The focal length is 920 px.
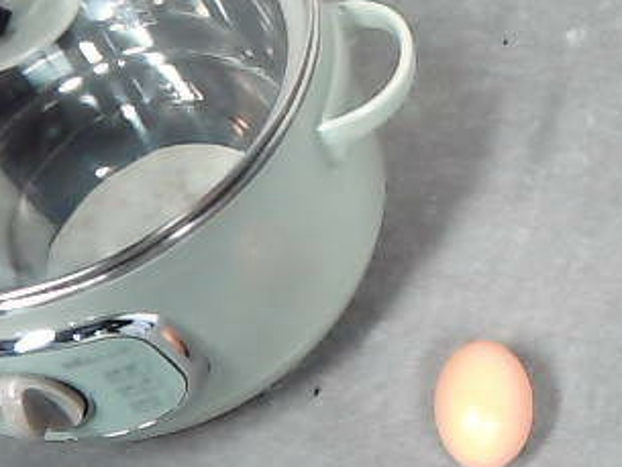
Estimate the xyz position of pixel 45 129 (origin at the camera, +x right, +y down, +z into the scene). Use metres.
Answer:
(-0.130, -0.051, 0.491)

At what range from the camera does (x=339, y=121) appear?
37.1cm

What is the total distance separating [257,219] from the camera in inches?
14.18

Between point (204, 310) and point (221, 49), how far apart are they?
160mm

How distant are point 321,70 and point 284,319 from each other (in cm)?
10.5

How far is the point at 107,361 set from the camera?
1.182 ft

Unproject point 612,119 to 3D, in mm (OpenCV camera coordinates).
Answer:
(161, -62, 483)

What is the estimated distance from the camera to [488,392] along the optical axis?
37.5cm

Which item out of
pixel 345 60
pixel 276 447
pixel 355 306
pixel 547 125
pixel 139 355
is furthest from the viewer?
pixel 547 125

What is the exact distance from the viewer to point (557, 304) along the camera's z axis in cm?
43.0

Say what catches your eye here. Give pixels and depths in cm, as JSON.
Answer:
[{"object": "lid", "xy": [56, 80], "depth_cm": 48.2}, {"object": "egg", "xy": [482, 404], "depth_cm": 37.4}, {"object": "pot", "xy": [178, 272], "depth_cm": 35.0}]

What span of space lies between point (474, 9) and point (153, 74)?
0.196 meters

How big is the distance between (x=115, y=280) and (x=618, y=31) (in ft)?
1.076

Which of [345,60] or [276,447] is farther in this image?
[276,447]

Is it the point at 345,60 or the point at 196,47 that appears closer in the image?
the point at 345,60

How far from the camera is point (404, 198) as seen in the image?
492 millimetres

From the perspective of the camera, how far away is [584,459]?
384 mm

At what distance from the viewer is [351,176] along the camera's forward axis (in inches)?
15.99
